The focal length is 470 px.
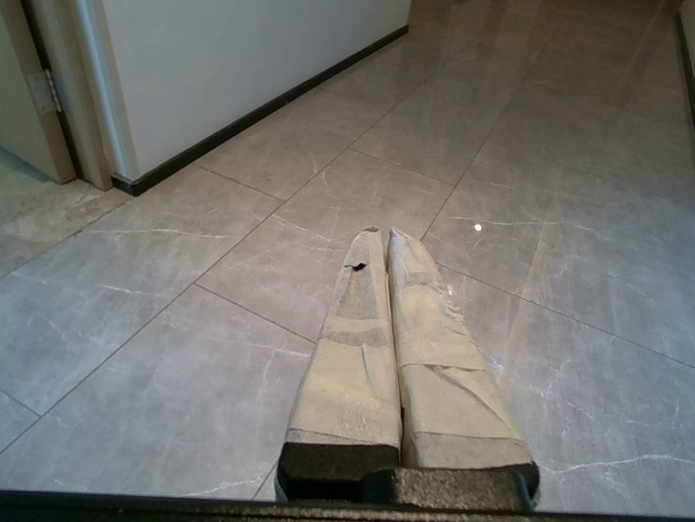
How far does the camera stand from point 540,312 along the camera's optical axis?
117.0 centimetres

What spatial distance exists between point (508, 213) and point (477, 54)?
1502 mm

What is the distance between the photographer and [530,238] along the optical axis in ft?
4.578

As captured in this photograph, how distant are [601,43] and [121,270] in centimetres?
322.3

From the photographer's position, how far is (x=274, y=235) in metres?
1.264

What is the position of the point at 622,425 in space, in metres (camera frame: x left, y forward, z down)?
(-0.556, 0.952, 0.332)

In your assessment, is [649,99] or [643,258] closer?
[643,258]

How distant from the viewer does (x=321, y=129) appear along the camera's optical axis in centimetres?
174.6

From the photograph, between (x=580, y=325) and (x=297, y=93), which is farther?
(x=297, y=93)

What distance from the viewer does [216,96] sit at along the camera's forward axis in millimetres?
1480

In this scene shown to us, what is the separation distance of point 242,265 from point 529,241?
823 mm

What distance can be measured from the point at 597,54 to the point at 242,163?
97.14 inches

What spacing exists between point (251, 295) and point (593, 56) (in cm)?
274.4

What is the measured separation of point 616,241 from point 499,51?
1.709 m

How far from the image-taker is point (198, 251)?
3.881 ft

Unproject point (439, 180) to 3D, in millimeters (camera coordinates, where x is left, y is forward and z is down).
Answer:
(-305, 1581, -267)

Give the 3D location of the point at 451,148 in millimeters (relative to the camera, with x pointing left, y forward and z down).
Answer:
(-381, 1757, -412)

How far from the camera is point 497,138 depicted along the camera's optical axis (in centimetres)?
186.4

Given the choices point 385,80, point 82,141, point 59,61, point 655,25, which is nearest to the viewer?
point 59,61

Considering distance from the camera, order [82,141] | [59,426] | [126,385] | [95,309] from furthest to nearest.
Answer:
[82,141], [95,309], [126,385], [59,426]

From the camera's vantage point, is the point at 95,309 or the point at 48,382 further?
the point at 95,309

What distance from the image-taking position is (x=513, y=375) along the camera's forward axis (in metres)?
1.014

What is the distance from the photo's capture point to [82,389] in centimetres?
86.6
